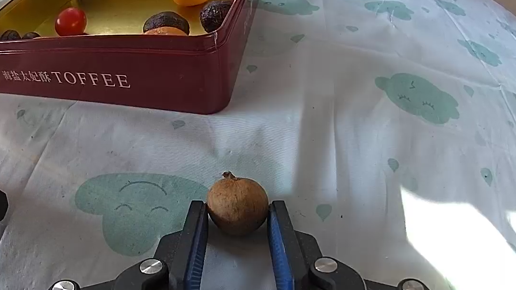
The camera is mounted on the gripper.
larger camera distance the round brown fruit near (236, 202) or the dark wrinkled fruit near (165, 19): dark wrinkled fruit
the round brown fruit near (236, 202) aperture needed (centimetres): 2.5
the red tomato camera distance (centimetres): 21.6
